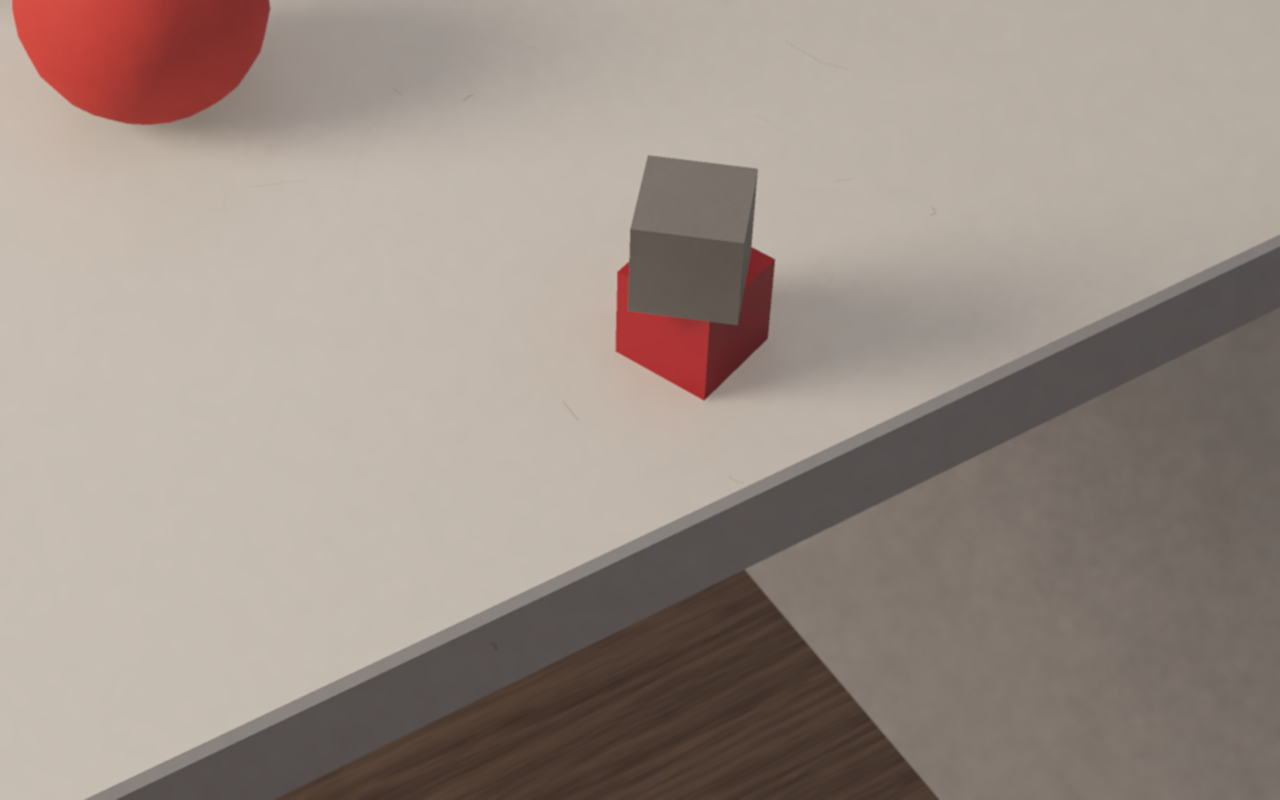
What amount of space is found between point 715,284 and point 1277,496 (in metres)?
0.57

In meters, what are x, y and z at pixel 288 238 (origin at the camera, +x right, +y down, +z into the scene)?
(-0.089, -0.041, 0.584)

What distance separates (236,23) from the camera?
1.919 feet

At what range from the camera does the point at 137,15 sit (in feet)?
1.87

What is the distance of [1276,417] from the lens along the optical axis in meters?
1.00

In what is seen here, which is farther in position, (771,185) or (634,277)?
(771,185)

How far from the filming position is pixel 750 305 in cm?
54.5

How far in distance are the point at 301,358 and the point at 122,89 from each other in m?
0.09

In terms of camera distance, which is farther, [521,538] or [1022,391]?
[1022,391]

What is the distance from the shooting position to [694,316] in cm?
52.9

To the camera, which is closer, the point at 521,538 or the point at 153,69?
the point at 521,538

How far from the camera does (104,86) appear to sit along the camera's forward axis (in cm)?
58.0

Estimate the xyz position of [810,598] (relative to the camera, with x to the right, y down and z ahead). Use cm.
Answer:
(10.9, 12.7, 147.9)

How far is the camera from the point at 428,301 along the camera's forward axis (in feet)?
1.87

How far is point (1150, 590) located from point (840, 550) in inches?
12.09

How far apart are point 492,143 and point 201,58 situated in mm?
79

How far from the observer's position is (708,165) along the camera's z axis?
52.8 centimetres

